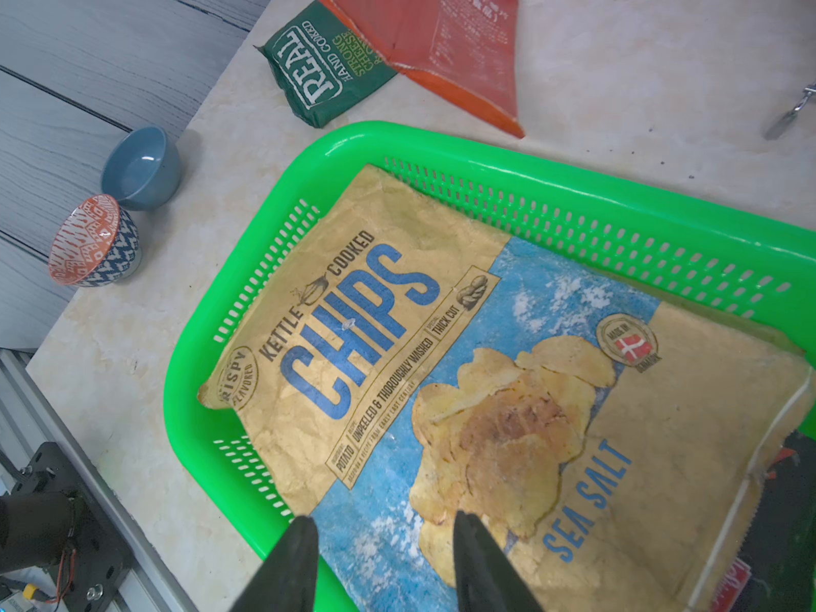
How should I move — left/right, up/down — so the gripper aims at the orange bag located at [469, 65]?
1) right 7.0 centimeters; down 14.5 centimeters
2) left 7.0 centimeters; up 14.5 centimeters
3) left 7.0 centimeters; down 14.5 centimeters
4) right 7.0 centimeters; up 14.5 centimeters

4

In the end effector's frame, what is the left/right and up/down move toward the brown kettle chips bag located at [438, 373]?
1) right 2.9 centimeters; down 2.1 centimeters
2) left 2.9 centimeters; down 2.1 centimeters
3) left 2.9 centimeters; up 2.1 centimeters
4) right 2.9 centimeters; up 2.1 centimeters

1

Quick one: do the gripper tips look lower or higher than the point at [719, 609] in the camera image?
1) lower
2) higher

2

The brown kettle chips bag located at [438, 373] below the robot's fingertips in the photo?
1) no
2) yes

1

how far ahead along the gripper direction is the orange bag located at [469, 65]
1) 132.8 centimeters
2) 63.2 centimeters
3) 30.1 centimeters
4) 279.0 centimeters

3

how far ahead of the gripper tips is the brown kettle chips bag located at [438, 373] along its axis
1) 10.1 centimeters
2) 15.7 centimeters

1

